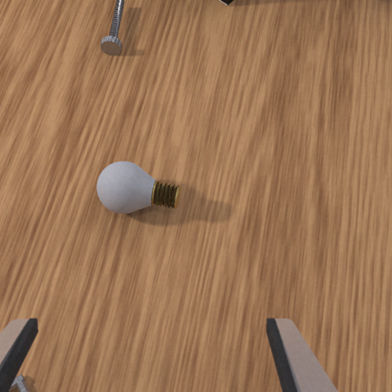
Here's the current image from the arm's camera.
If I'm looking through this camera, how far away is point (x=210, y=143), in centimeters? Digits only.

28.5

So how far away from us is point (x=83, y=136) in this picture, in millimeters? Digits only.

286

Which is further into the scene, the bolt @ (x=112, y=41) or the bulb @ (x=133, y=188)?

bolt

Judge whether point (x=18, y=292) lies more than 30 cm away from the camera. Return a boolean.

false

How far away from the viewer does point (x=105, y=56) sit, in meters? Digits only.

0.311

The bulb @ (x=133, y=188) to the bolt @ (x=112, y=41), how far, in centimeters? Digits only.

10.1

